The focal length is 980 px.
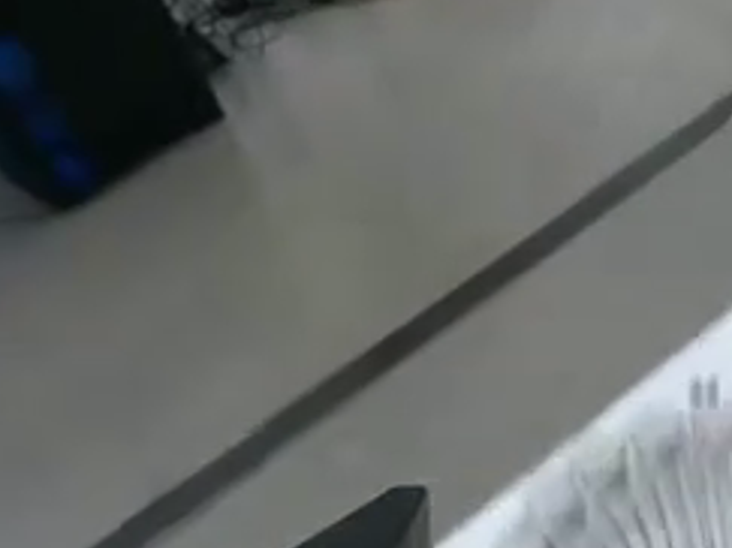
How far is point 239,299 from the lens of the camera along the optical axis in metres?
1.982

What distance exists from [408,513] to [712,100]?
1997 mm

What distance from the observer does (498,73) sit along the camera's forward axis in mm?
2283

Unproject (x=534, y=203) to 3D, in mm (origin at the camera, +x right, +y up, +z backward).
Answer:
(329, 138, -1887)

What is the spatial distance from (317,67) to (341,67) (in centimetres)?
7.4

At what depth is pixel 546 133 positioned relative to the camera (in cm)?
204.4

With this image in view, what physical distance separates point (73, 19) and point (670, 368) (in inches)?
88.73

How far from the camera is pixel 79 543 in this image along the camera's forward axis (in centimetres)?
165.1

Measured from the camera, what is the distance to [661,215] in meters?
1.726

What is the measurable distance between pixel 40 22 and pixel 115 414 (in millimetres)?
893

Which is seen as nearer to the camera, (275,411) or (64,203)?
(275,411)

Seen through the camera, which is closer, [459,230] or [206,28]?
[459,230]

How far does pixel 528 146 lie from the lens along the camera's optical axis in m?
2.030

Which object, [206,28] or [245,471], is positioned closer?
[245,471]

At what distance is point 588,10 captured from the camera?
2.355 metres

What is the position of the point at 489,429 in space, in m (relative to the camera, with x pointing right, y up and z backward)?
(0.193, -0.241, -1.504)

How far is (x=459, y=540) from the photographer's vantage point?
19.3 centimetres

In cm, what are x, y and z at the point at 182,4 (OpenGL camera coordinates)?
(-47.2, 71.8, -283.6)

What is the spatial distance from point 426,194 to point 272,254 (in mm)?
332

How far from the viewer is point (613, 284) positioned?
164.5cm

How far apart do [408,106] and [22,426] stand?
1051mm
